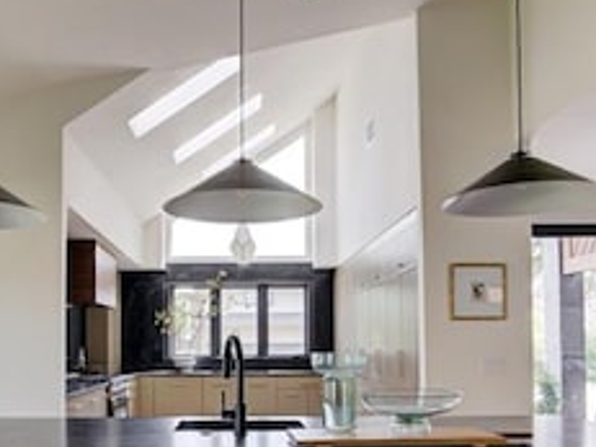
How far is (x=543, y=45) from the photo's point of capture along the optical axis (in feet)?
15.4

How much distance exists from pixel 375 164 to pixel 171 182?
87.4 inches

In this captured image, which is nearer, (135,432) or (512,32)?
(135,432)

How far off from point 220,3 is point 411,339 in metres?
2.57

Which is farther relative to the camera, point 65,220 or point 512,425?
point 65,220

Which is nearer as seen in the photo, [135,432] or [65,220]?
[135,432]

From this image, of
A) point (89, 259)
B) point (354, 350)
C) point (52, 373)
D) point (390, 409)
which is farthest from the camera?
point (354, 350)

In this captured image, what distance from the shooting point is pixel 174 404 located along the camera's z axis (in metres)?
7.76

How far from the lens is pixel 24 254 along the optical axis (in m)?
4.82

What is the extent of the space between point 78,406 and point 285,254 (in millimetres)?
4111

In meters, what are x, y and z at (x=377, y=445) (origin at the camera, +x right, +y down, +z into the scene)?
(0.25, 0.71, 2.24)

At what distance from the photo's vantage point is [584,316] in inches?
260

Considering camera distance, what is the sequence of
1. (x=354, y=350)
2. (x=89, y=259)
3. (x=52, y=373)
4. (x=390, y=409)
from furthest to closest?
(x=354, y=350) > (x=89, y=259) > (x=52, y=373) > (x=390, y=409)

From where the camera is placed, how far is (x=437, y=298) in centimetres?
494

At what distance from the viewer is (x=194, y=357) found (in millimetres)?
8575

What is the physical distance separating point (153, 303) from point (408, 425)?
6.38 m

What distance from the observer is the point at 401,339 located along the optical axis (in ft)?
18.4

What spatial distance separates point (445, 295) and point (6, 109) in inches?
126

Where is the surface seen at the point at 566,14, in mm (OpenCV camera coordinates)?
(1450, -1097, 4401)

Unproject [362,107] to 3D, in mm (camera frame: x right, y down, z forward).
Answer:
(584, -1044, 7300)

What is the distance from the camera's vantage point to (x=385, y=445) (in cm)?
225

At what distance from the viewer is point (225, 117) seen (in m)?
7.07

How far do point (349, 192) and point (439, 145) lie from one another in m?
2.92
